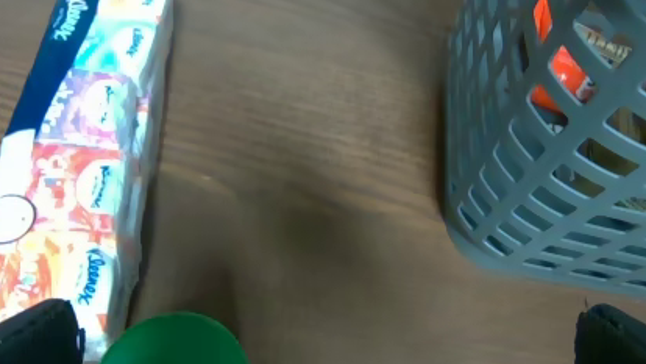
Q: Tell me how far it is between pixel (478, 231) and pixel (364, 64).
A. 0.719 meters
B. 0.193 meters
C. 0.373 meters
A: B
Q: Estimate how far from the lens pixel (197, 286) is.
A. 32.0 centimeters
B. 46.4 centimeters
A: A
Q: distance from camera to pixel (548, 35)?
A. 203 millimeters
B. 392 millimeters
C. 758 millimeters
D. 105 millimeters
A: A
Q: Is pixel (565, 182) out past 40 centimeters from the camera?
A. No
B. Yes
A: A
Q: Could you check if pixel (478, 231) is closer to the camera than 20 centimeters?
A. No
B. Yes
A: A
